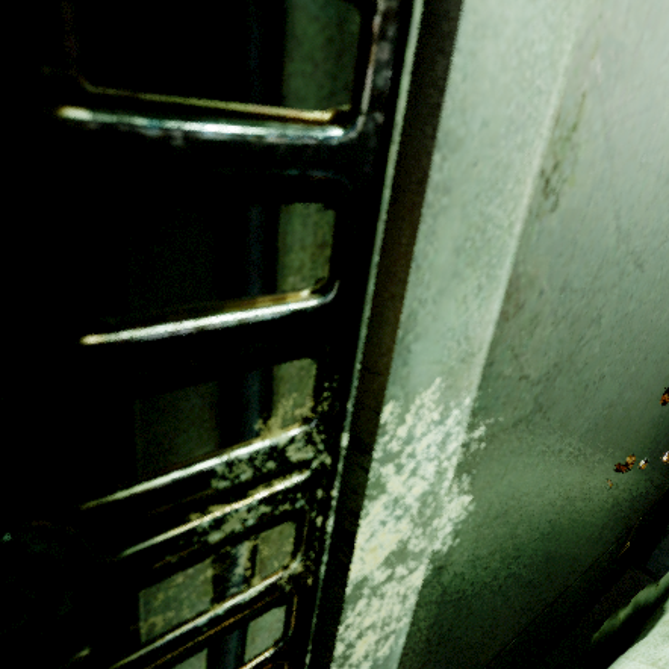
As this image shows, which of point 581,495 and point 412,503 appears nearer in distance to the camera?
point 412,503

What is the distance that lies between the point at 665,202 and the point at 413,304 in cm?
57

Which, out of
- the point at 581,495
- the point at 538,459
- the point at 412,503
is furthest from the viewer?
the point at 581,495

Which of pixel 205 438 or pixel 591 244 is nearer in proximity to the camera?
pixel 205 438

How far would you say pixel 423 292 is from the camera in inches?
16.3

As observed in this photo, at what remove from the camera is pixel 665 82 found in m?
0.60

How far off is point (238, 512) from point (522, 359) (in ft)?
1.40

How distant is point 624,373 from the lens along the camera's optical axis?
0.97 meters

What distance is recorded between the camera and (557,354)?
2.39 feet

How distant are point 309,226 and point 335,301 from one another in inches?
2.8

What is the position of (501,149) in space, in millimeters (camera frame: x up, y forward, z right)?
(152, 403, 136)

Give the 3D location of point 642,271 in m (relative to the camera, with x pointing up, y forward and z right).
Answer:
(0.10, 0.81, 0.49)

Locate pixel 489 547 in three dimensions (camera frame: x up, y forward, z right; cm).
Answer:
(-38, 89, 27)

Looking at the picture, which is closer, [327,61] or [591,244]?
[327,61]

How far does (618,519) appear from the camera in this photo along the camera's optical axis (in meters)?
1.56

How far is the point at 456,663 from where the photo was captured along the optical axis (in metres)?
1.07

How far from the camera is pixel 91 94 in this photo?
0.23m

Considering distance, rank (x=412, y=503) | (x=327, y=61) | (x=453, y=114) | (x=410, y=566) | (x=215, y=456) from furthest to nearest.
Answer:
(x=410, y=566)
(x=412, y=503)
(x=215, y=456)
(x=453, y=114)
(x=327, y=61)

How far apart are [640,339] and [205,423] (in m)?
0.90

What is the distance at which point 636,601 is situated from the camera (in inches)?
56.4

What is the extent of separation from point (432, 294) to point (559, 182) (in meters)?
0.24

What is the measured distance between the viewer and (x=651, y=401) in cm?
121
